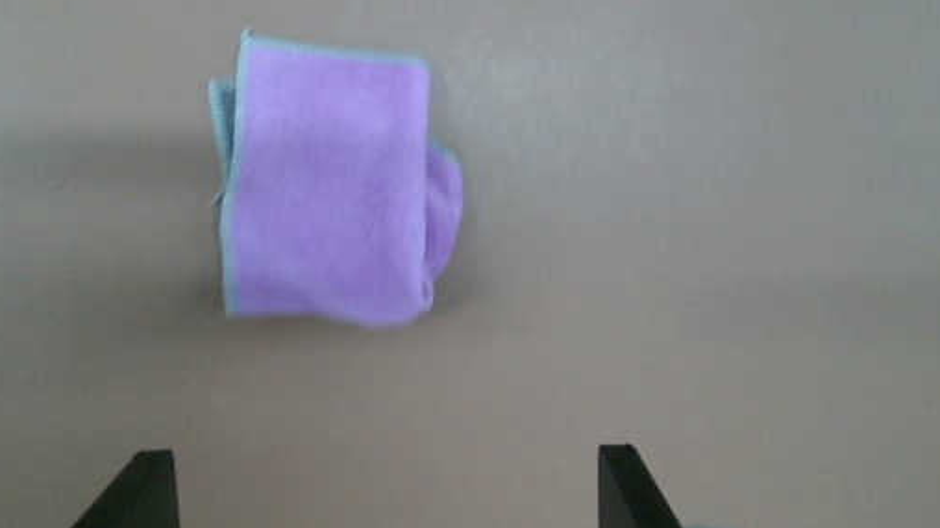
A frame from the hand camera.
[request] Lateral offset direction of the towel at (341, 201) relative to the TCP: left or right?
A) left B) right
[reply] A
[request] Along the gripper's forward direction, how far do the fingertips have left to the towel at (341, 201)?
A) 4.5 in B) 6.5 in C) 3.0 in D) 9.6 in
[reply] D
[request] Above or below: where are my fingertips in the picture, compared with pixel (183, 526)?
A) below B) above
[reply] B
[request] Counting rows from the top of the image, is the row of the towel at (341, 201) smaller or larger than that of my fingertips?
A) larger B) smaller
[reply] B
